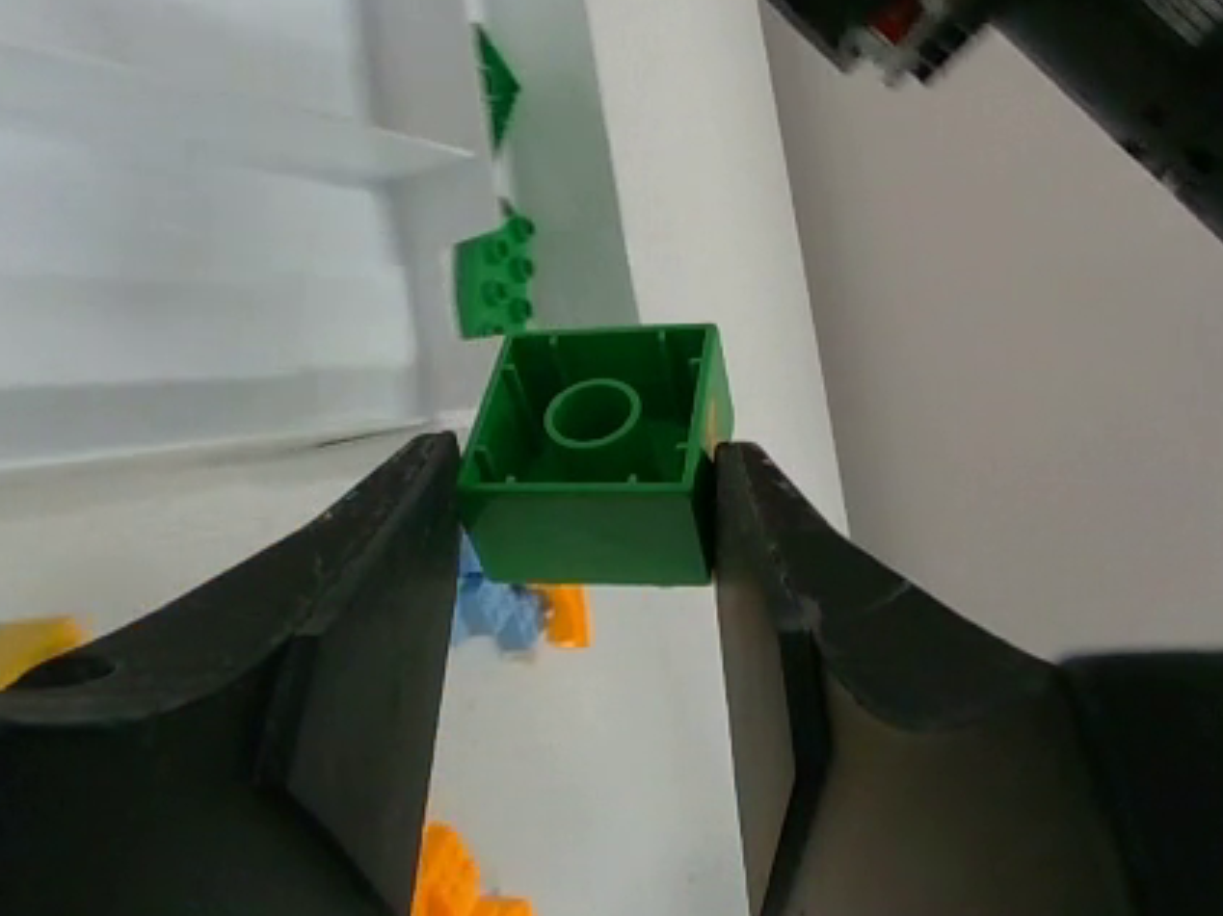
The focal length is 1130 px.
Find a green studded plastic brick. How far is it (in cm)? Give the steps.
Location: (588, 469)
Edge pixels: (595, 330), (595, 582)
Size in pixels = 582 - 330 = 252 px
Real size ~ 3.5 cm
Depth = focal length * real size / size in pixels = 1130 * 3.5 / 252 = 15.7 cm
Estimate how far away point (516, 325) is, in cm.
39.3
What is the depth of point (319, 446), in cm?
31.1
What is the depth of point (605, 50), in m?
0.538
